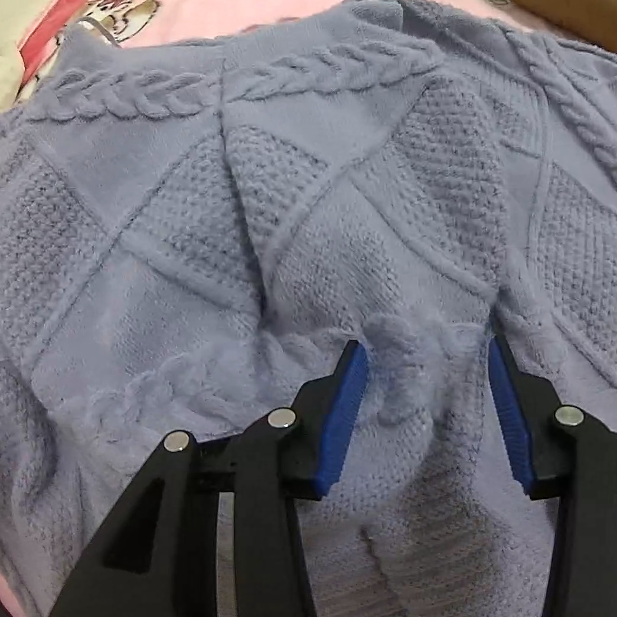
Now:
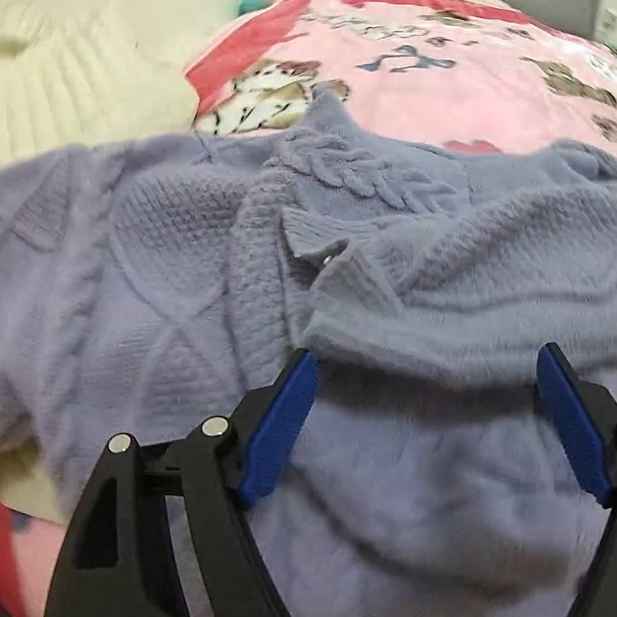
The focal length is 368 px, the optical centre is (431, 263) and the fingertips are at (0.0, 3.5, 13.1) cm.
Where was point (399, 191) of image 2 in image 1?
[131, 100]
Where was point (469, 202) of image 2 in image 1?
[218, 83]
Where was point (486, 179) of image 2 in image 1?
[247, 54]
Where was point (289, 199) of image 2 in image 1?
[26, 150]
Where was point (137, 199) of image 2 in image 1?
out of view
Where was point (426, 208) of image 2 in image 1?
[163, 107]
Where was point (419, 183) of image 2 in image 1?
[156, 83]
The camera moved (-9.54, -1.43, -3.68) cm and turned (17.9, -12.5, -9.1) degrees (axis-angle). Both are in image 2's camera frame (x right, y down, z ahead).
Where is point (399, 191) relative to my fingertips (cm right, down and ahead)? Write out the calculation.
In image 1: (131, 100)
Lens distortion: too large to triangulate
Depth ≈ 23.1 cm
Right of the camera = (x - centre x) * depth / focal length = (399 - 431) * 23.1 / 368 = -2.0 cm
Down from the camera = (y - centre y) * depth / focal length = (191 - 263) * 23.1 / 368 = -4.5 cm
Offset = (right, down, depth) - fingertips = (-2.0, -4.5, 23.1) - (0.0, 3.5, 13.1) = (-2.0, -8.0, 10.0) cm
Would closing now pinch that exact spot? no
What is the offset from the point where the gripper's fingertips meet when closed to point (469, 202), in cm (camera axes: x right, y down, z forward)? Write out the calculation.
In image 1: (218, 83)
Lens distortion: too large to triangulate
Depth ≈ 24.9 cm
Right of the camera = (x - centre x) * depth / focal length = (469 - 431) * 24.9 / 368 = 2.6 cm
Down from the camera = (y - centre y) * depth / focal length = (202 - 263) * 24.9 / 368 = -4.1 cm
Offset = (right, down, depth) - fingertips = (2.6, -4.1, 24.9) - (0.0, 3.5, 13.1) = (2.6, -7.6, 11.8) cm
Would closing now pinch that exact spot? no
